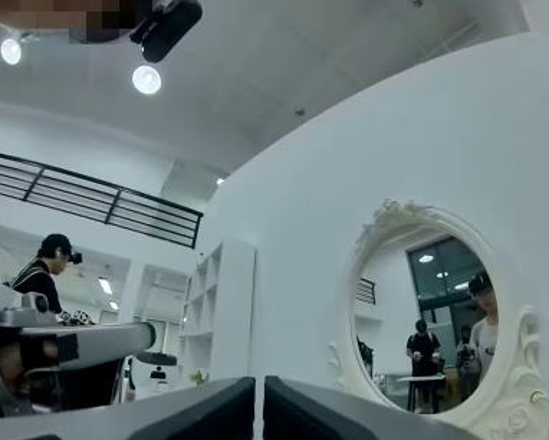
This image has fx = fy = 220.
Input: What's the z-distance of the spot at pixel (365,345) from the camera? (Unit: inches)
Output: 24.2 in
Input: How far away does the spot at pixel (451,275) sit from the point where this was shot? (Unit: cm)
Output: 50.3 cm
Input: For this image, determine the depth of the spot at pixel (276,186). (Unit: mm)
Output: 1578 mm
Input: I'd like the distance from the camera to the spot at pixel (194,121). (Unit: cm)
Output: 366.8 cm
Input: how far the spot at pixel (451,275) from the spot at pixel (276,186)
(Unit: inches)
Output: 48.6 in
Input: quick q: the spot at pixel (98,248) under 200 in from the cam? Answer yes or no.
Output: yes
